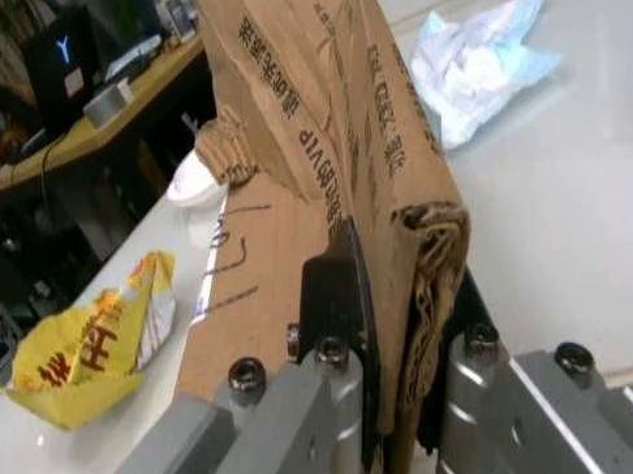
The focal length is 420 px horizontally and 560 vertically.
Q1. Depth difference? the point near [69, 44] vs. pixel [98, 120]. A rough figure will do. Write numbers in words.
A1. Fifteen inches.

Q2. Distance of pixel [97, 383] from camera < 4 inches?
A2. No.

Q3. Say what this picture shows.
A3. A gripper with dark fingers holds a crumpled piece of brown cardboard above a pale surface, with a crumpled yellow wrapper to the left and a crumpled white and light blue item at the upper right.

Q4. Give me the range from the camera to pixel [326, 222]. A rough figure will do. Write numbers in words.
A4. Six inches.

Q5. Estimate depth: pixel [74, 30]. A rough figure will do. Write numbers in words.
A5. Sixty-one inches.

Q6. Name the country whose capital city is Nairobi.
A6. Nairobi is the capital of Kenya.

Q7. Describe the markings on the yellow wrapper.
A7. It has large dark red or brown characters printed on it.

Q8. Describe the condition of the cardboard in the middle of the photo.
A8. The cardboard is crumpled and folded.

